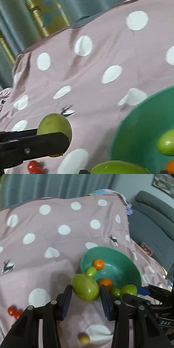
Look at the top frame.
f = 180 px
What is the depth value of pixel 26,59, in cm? Approx. 75.2cm
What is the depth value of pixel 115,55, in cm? Approx. 56.6cm
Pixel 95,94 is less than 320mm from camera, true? No
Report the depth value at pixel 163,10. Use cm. Approx. 49.2cm
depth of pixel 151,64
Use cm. Approx. 47.0cm
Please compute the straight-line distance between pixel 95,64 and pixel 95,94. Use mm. Approx. 147mm
